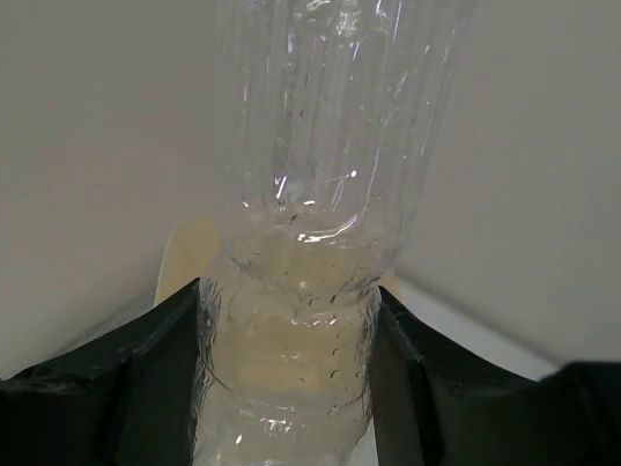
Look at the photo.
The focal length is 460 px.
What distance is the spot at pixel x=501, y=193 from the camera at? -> The depth is 63.9 cm.
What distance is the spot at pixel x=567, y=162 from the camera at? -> The depth is 57.2 cm.
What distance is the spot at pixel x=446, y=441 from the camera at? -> The depth is 6.1 cm.
